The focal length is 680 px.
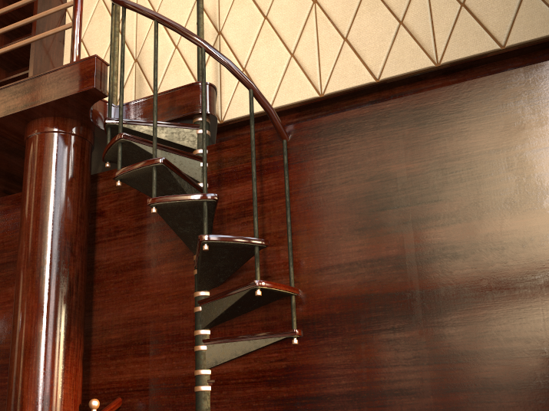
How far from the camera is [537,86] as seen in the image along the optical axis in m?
2.59

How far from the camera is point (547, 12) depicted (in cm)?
325

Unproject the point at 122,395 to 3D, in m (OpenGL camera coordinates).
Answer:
(-0.67, -0.84, -2.95)

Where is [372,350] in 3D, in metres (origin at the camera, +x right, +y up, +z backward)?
(0.37, -0.54, -2.55)

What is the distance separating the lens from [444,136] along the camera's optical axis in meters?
2.68

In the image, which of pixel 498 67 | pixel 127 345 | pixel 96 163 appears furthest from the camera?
pixel 96 163

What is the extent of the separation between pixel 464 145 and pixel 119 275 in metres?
1.63

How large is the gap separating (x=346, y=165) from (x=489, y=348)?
910 mm

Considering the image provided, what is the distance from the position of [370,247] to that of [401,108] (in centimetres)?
58

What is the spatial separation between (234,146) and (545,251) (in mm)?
1376

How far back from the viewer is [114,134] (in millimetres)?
3170

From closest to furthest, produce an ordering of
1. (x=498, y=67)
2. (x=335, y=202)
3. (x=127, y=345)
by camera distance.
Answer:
(x=335, y=202) < (x=127, y=345) < (x=498, y=67)

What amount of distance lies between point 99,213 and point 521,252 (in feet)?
6.36

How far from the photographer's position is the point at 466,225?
255 centimetres

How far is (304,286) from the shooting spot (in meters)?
2.74

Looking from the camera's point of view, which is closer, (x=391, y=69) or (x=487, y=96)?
(x=487, y=96)

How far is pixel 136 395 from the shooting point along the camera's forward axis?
115 inches

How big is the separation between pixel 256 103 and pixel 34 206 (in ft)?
4.56

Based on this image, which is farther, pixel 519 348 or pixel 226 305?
pixel 226 305

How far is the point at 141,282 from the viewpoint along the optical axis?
3.08 metres

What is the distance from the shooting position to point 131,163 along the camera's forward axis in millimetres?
3042

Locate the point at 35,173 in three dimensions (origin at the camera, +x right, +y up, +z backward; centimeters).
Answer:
(-108, 14, -303)

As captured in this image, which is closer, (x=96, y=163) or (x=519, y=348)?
(x=519, y=348)
